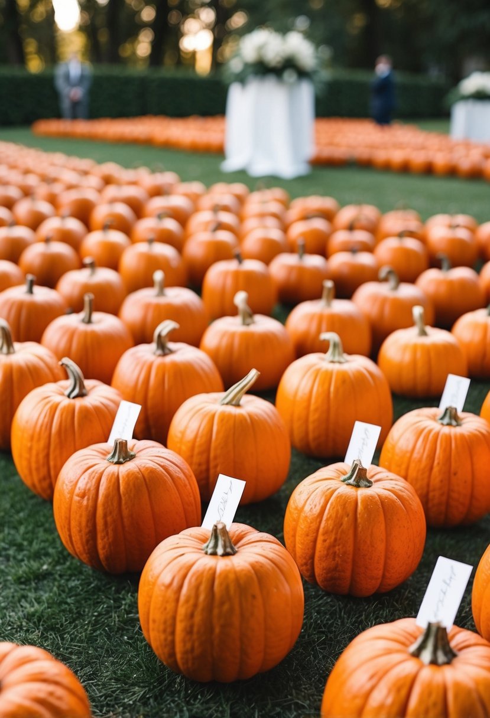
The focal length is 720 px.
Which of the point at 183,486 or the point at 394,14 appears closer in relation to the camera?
the point at 183,486

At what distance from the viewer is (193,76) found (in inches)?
945

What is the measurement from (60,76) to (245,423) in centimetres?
1959

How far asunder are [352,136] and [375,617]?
589 inches

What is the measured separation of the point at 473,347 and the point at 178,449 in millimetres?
1860

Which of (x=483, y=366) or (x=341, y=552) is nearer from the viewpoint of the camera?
(x=341, y=552)

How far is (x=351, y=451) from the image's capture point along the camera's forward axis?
7.34ft

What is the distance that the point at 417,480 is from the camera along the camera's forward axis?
2.53 metres

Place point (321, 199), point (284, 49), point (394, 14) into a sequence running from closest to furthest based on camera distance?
point (321, 199)
point (284, 49)
point (394, 14)

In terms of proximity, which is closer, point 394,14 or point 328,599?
point 328,599

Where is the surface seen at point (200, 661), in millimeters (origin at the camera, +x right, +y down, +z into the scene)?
(-111, 750, 1787)

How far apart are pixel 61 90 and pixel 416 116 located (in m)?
16.3

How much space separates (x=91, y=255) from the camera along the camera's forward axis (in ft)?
17.3

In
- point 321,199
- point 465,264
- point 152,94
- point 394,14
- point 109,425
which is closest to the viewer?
point 109,425

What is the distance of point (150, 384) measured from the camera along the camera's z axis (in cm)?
302

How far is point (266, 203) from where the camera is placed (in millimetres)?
6621

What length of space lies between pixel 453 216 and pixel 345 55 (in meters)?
33.6

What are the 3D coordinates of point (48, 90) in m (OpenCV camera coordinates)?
(-6.02, -8.24, 22.14)

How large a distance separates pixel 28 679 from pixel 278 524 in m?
1.34

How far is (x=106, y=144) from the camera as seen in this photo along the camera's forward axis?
1725 cm

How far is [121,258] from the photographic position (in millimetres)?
5113

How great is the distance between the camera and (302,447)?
3102 millimetres

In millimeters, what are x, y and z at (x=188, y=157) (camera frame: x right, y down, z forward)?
(-1142, -4062, 14523)
